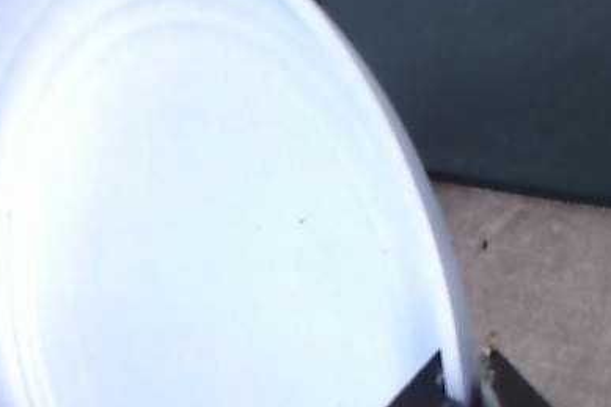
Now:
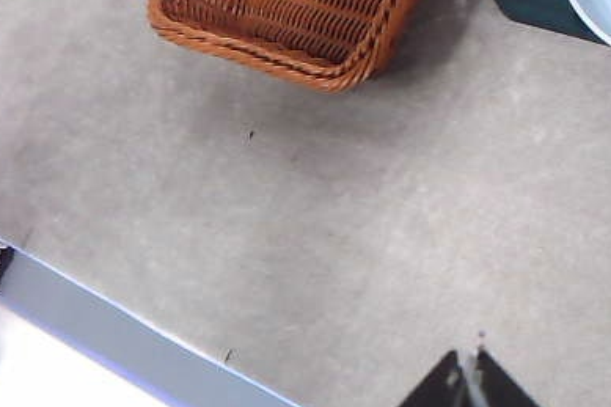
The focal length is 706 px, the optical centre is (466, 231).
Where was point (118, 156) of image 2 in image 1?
out of view
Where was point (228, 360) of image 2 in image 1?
out of view
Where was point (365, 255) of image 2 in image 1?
out of view
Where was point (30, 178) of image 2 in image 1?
out of view
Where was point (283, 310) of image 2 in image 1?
out of view
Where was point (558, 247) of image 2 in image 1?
out of view
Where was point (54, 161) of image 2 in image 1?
out of view
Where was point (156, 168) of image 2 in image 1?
out of view
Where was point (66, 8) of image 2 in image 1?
out of view
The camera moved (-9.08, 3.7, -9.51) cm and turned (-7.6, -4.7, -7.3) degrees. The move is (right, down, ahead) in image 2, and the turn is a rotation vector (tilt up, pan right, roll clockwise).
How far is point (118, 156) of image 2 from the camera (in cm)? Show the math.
Same point in image 1: out of view, so can't triangulate
Estimated depth ≈ 54.7 cm
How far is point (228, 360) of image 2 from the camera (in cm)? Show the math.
Same point in image 1: out of view, so can't triangulate
Estimated depth ≈ 46.9 cm
